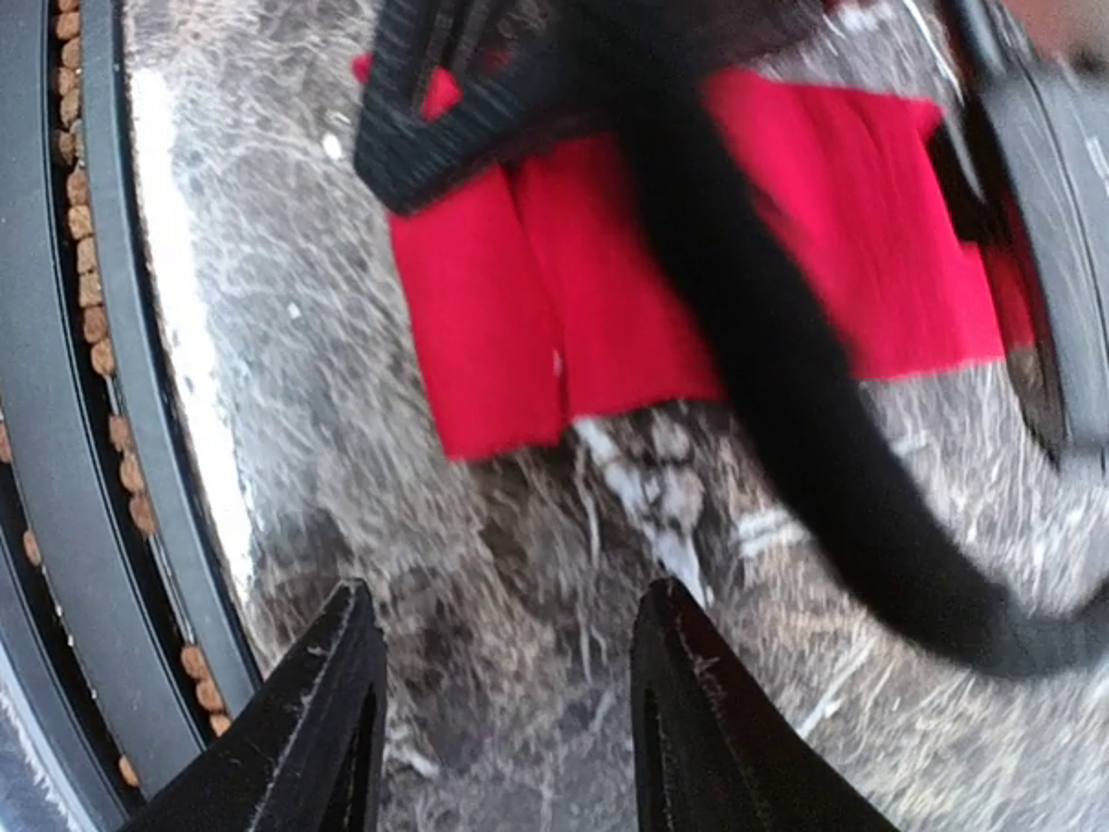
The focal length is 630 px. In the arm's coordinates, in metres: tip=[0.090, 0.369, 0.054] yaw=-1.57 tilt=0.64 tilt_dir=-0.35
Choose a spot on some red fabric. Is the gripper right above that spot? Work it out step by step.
Red fabric: at (549, 323)
Where the gripper would land: (457, 542)
Error right in the image ≈ 0.015 m
Error up in the image ≈ 0.043 m
Image right, in the arm's axes = (cos(yaw), sin(yaw)) = (cos(-1.57), sin(-1.57)) = (0.001, -1.000)
Image up, in the arm's axes = (-sin(yaw), cos(yaw)) = (1.000, 0.001)
Move = error right × image right + error up × image up = 0.015 × (0.001, -1.000) + 0.043 × (1.000, 0.001) = (0.043, -0.015) m
Goal = tip + move = (0.090, 0.369) + (0.043, -0.015) = (0.133, 0.354) m
Distance to move = √(0.043² + (-0.015)²) = 0.046 m
Lined up (within 0.02 m)? 0.046 ≥ 0.02, so no
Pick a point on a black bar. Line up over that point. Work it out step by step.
Black bar: at (88, 537)
Where the gripper would land: (457, 542)
Error right in the image ≈ -0.077 m
Error up in the image ≈ 0.000 m
Image right, in the arm's axes = (cos(yaw), sin(yaw)) = (cos(-1.57), sin(-1.57)) = (0.001, -1.000)
Image up, in the arm's axes = (-sin(yaw), cos(yaw)) = (1.000, 0.001)
Move = error right × image right + error up × image up = -0.077 × (0.001, -1.000) + 0.000 × (1.000, 0.001) = (0.000, 0.077) m
Goal = tip + move = (0.090, 0.369) + (0.000, 0.077) = (0.090, 0.446) m
Distance to move = √(0.000² + 0.077²) = 0.077 m
Lined up before the move (within 0.02 m)? 0.077 ≥ 0.02, so no
